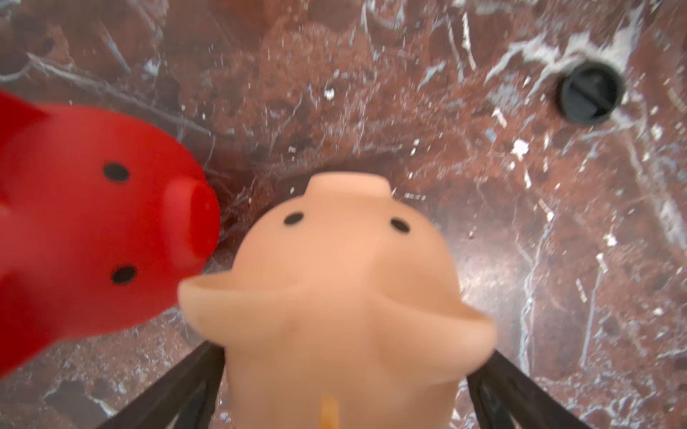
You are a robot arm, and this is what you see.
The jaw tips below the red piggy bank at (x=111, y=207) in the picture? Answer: Yes
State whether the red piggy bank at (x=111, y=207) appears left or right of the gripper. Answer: Left
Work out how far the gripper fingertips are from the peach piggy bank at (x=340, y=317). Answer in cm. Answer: About 3.7 centimetres
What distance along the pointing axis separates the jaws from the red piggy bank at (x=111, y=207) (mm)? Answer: About 17 millimetres
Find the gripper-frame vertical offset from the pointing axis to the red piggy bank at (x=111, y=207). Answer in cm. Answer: Up by 5.0 centimetres
